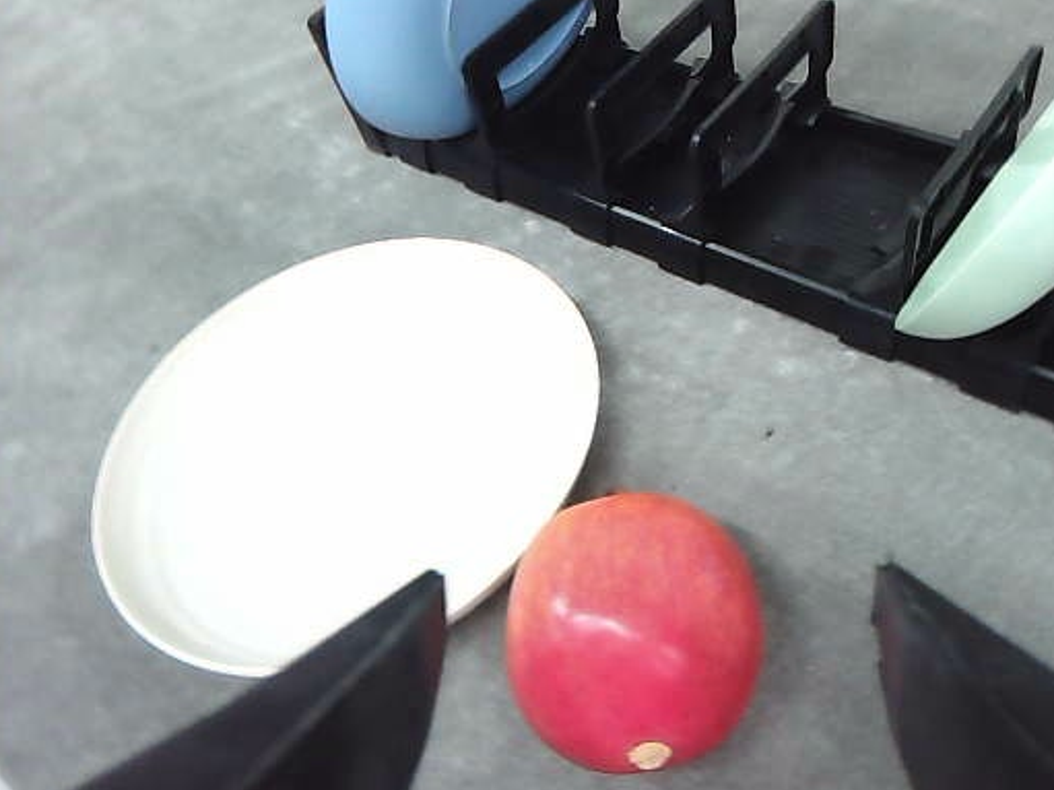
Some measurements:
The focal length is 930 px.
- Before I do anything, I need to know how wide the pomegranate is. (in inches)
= 2.8
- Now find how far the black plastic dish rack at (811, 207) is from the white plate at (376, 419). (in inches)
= 8.4
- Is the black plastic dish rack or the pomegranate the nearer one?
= pomegranate
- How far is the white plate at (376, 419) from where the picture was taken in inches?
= 15.6
